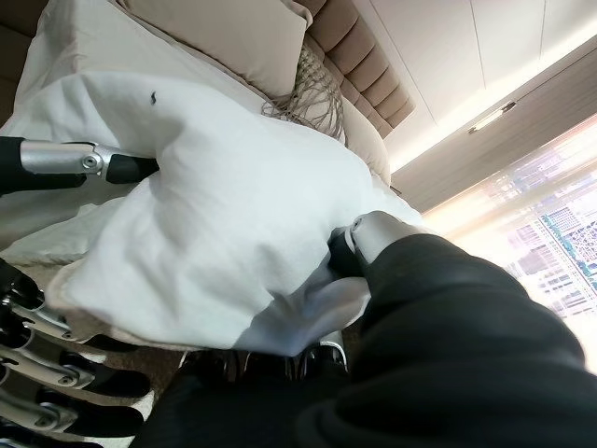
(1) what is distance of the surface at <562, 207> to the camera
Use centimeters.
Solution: 183 cm
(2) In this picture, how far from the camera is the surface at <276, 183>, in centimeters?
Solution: 10 cm
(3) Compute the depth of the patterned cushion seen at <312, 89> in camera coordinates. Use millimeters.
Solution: 1115 mm
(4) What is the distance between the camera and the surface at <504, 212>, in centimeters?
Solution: 207 cm
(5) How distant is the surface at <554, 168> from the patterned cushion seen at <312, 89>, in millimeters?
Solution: 1780 mm
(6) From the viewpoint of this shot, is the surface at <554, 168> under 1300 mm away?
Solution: no
